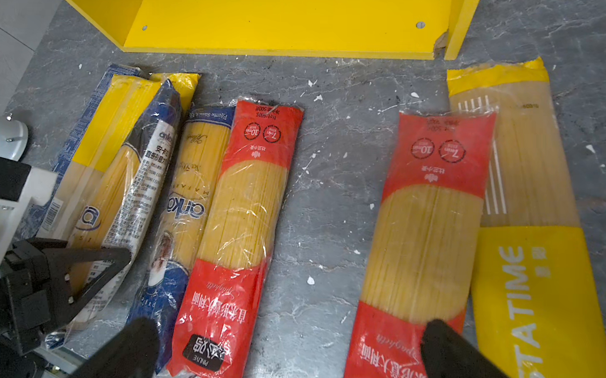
How far is the yellow-topped pack at (110, 116) away from the navy-ended bag at (152, 163)?
=> 10.0 cm
In terms of depth, which comes first from the camera: the surface at (79, 137) or the navy-ended bag at (152, 163)?
=> the navy-ended bag at (152, 163)
I'm trying to figure out how much farther back the yellow-topped pack at (110, 116) is than the surface at (524, 164). Any idea?
=> 9.0 cm
